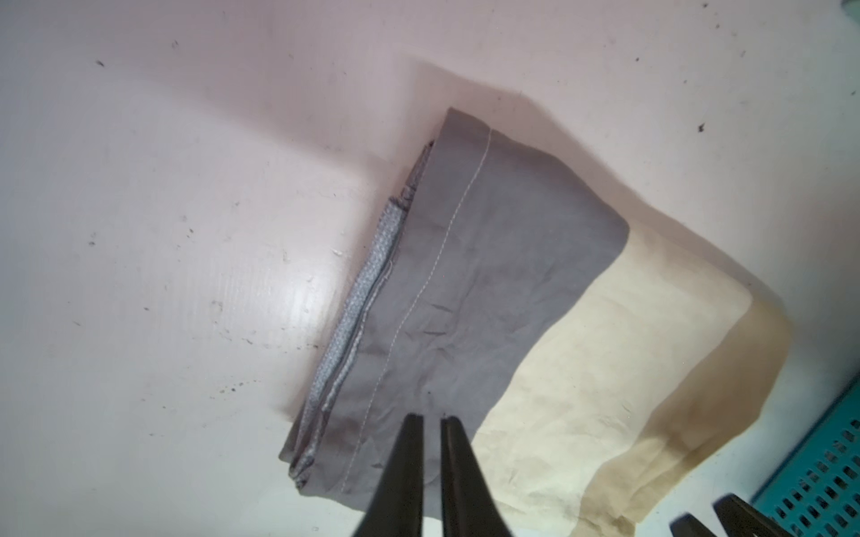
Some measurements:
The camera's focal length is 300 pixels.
Aiming the tool tip at the pillowcase at <489, 303> without moving forward requires 3.0 centimeters to the right and 0.1 centimeters up.
In the gripper's forward direction, the gap from the tips to the pillowcase at <489, 303> measures 6.8 centimeters.
